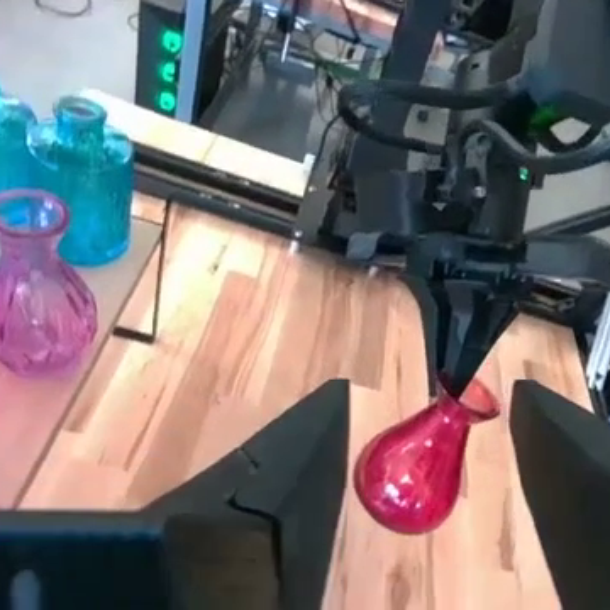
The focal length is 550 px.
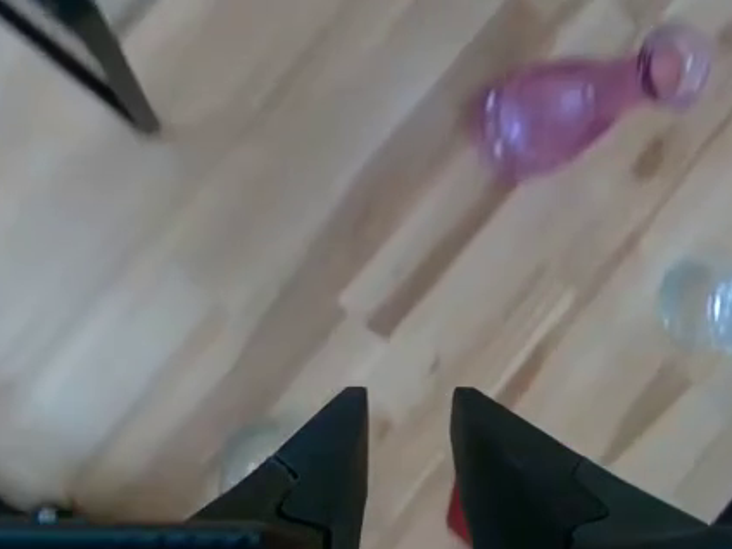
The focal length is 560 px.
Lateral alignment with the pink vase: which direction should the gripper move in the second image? right
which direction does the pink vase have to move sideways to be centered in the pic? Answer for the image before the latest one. right
